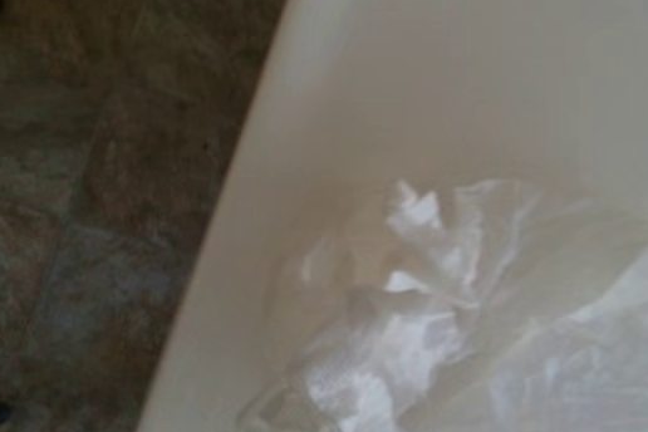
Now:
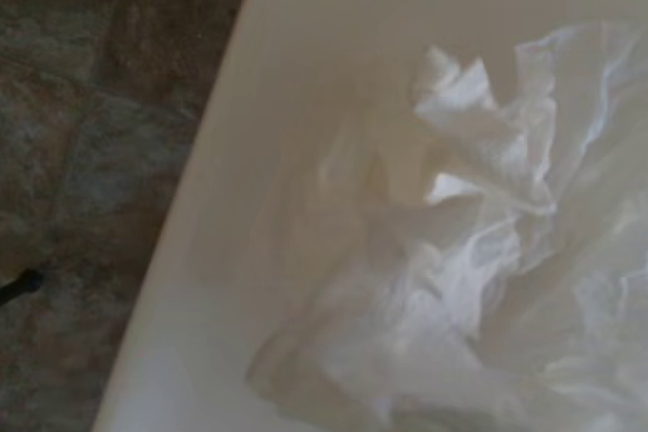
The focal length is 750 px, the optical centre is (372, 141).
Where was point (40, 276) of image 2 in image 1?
[8, 409]
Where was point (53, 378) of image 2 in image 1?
out of view
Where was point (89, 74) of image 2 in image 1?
[66, 207]
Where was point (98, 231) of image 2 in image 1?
[68, 362]
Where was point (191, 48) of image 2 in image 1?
[164, 180]
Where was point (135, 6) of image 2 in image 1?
[111, 143]
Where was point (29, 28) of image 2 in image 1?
[10, 165]
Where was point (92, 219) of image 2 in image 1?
[62, 349]
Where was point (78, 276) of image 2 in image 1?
[46, 408]
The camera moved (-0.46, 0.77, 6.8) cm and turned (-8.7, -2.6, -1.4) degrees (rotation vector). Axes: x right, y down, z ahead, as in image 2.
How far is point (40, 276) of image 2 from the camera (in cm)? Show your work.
In image 1: (8, 409)
Lens distortion: small
Without the rotation = (8, 409) rotated by (8.7, 2.6, 1.4) degrees = (58, 274)
Shift in x = 58 - 40 = 18 px
Pixels from centre = 58 - 372 = -314 px
Depth = (focal length * move right - pixels from centre * move ahead) / shift = (750 * (-0.46) - (-314) * 6.8) / 18 = (-345 - (-2135.2)) / 18 = 1790.2 / 18 = 99.5 cm
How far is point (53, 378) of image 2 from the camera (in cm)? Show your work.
In image 1: out of view, so can't triangulate
Depth by eye: about 105.2 cm
